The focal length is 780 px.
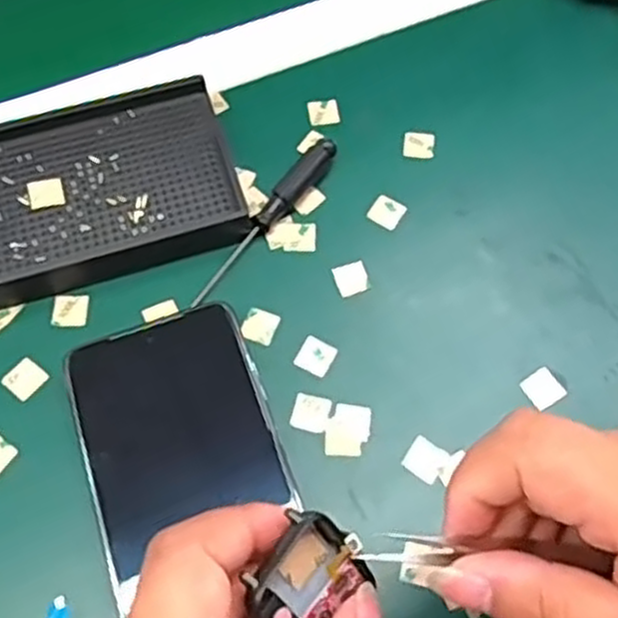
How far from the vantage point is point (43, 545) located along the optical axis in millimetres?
329

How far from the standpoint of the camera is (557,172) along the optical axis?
0.402 meters

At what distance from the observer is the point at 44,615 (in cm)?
32.0

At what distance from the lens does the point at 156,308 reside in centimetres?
37.2

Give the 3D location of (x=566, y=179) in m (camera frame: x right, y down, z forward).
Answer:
(0.135, -0.068, 0.400)

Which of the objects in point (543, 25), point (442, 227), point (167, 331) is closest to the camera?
point (167, 331)

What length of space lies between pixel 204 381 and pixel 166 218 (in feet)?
0.286

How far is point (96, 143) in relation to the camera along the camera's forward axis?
394 millimetres

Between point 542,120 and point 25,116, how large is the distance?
0.274 metres

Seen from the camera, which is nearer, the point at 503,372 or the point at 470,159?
the point at 503,372

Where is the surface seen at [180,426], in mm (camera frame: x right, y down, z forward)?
(-54, 49, 334)

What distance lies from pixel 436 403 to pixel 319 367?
55 millimetres

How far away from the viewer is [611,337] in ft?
1.190

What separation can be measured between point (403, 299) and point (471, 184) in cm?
7.5

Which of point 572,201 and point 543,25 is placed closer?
point 572,201

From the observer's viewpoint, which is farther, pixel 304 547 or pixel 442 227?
pixel 442 227

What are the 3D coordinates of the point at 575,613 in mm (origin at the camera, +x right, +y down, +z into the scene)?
(72, 82, 215)

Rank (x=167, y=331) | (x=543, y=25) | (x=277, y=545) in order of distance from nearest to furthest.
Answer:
1. (x=277, y=545)
2. (x=167, y=331)
3. (x=543, y=25)

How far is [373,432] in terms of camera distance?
34.6 cm

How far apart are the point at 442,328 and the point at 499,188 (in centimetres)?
8.5

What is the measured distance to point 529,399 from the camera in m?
0.351

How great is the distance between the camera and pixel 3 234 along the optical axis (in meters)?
0.373

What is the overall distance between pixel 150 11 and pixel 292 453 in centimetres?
86.9
